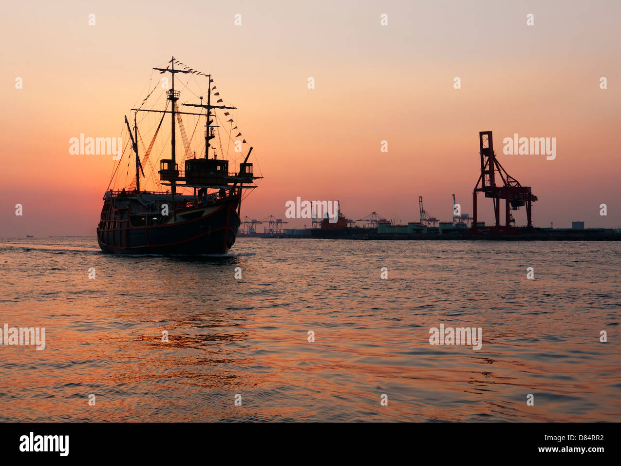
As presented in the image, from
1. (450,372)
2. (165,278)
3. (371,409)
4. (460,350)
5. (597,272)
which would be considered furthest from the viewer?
(597,272)

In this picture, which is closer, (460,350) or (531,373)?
(531,373)

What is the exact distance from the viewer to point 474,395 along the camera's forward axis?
28.1 ft

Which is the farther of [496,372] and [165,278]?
[165,278]

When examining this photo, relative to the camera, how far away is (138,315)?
18547mm

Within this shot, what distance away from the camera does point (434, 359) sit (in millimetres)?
11626

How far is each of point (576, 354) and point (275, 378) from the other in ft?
25.5

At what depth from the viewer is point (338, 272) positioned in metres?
44.5

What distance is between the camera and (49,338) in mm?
13783

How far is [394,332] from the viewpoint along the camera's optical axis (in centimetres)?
1542

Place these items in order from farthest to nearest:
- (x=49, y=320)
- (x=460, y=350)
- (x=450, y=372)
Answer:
(x=49, y=320)
(x=460, y=350)
(x=450, y=372)

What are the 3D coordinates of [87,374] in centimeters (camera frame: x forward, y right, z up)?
(995, -452, -286)

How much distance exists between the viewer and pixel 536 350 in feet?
41.6

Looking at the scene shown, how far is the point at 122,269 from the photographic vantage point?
44.7m

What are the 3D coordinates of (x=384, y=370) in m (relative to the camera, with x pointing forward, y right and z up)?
(10.46, 1.57, -2.93)

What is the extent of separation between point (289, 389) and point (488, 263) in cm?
5208

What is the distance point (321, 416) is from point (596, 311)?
1753 cm

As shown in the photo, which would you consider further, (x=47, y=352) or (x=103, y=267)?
(x=103, y=267)

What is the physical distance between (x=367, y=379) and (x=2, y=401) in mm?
6416

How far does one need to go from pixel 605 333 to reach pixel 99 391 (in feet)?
47.9

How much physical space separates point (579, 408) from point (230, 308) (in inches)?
596

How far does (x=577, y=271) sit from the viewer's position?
44.3 metres

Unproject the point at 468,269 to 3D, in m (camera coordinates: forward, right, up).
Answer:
(46.84, 15.08, -3.47)
